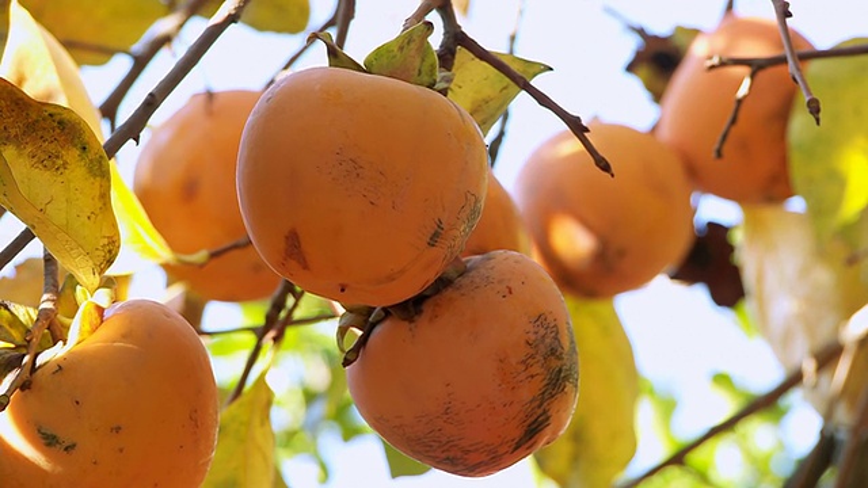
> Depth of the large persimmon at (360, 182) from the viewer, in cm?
About 55.5cm from the camera.
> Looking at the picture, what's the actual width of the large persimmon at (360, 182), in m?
Maybe 0.068m.
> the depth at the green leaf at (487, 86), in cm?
I'd say 67.2cm.
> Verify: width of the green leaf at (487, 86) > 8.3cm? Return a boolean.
false
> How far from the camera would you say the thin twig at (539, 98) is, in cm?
Roughly 62.1cm.
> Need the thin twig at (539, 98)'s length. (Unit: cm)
Around 6.4cm long.
